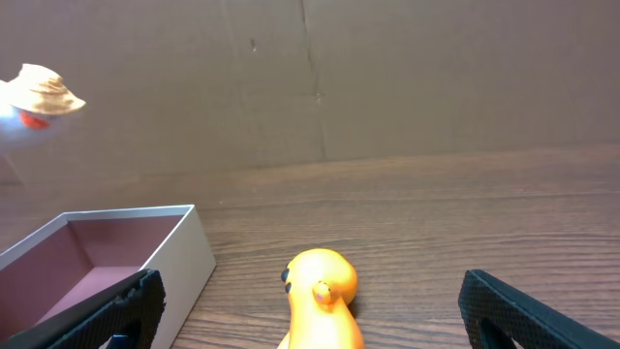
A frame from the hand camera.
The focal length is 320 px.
Would tapping the plush duck at (37, 101) from the left move it closer to the middle of the image?
Yes.
Reading the picture like a line of English text, which of the orange toy at (320, 275) or the plush duck at (37, 101) would you reach first?
The plush duck.
If the photo is trimmed a little at a time from the top, which of the orange toy at (320, 275) or the plush duck at (37, 101) gets cut off first?
The plush duck.
